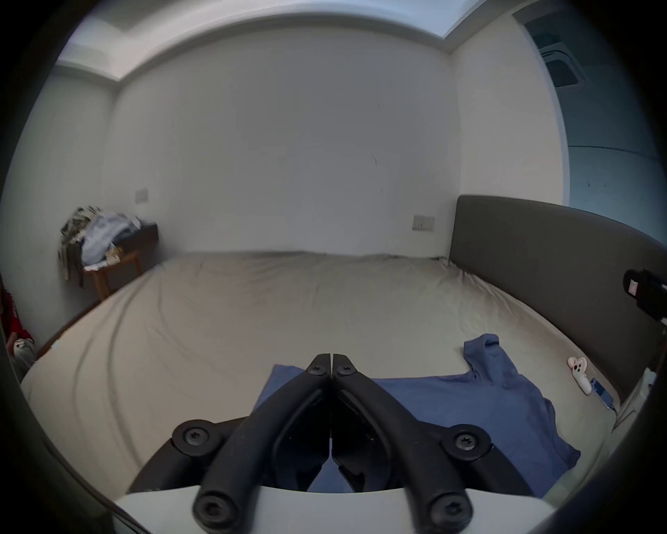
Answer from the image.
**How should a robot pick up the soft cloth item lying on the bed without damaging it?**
Pinch a fold of the fabric gently and lift it slowly so it doesn't snag or stretch.

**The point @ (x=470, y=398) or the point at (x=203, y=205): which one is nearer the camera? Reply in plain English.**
Looking at the point @ (x=470, y=398) and the point at (x=203, y=205), what sits nearer the lens is the point @ (x=470, y=398).

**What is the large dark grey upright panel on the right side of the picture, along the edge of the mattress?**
It is the headboard of the bed.

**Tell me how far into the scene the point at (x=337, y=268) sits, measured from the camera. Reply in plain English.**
The point at (x=337, y=268) lies at roughly 1.024 m from the camera.

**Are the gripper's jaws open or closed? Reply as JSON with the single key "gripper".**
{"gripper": "closed"}

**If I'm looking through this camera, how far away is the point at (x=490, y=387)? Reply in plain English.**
The camera sees the point at (x=490, y=387) at a depth of 0.303 m.

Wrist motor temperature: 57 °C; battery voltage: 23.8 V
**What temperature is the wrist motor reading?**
57 °C

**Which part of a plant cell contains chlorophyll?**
The chloroplasts

